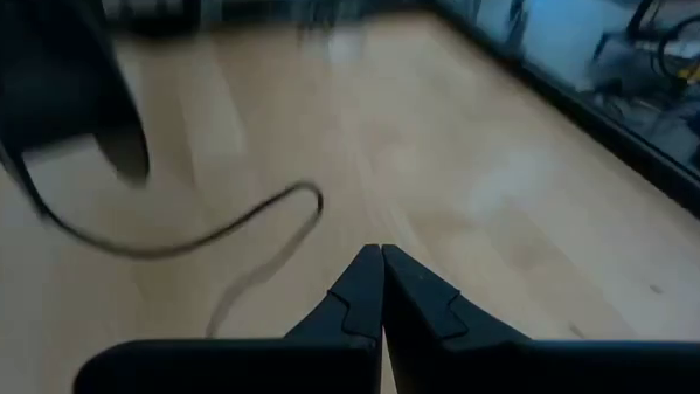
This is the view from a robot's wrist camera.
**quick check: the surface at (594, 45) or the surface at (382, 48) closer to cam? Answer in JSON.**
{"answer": "surface at (382, 48)"}

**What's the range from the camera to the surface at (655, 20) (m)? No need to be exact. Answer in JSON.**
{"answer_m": 2.41}

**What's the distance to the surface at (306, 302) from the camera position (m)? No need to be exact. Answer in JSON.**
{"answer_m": 0.21}

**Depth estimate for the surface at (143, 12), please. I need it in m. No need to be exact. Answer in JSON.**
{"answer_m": 0.40}

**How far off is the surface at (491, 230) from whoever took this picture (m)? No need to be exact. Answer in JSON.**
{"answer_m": 0.26}

